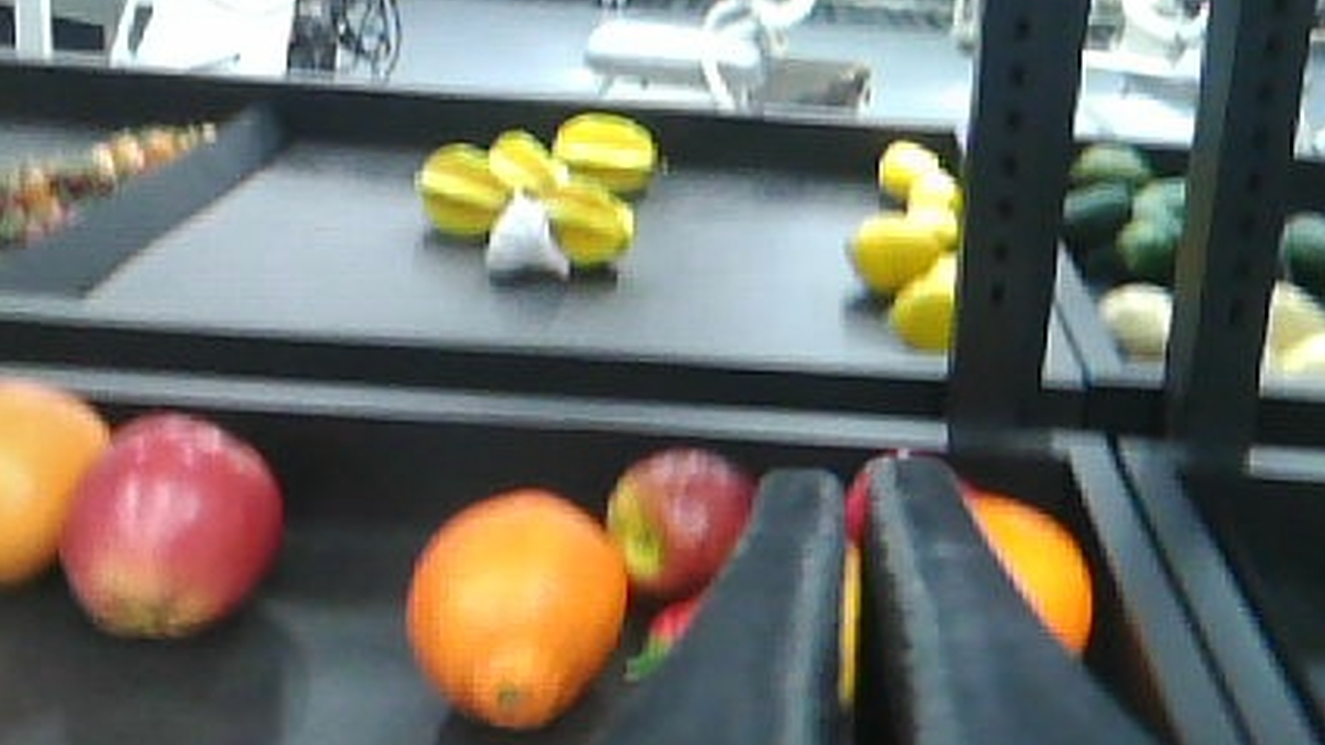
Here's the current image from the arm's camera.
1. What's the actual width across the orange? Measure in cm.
roughly 9.7 cm
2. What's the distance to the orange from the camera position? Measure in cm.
Estimated at 65.5 cm.
